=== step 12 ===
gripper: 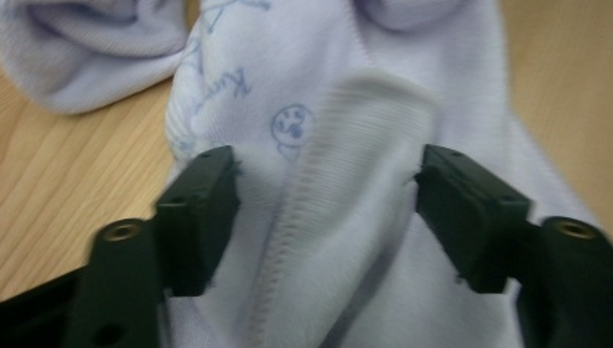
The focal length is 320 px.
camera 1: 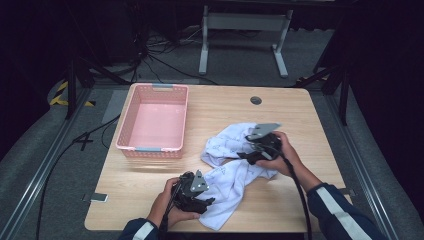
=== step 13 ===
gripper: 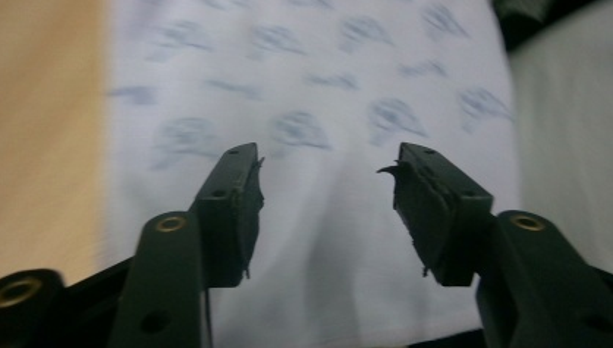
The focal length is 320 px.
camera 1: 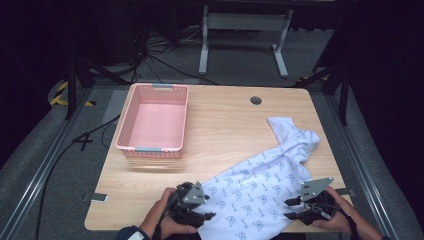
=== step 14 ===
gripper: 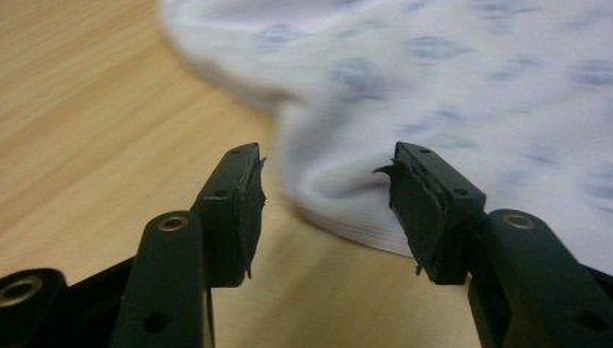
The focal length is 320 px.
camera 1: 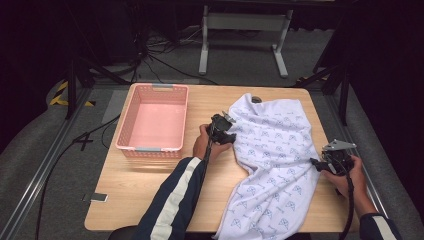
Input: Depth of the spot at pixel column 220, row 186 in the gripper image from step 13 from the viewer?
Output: 8cm.
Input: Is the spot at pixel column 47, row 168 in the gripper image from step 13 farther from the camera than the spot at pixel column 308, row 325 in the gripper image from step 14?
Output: Yep.
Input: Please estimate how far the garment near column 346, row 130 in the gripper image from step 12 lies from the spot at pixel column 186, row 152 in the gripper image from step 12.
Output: 6cm.
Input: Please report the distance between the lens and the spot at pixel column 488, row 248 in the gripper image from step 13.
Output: 7cm.
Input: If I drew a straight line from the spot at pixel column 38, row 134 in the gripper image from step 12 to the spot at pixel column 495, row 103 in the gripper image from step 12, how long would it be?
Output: 20cm.
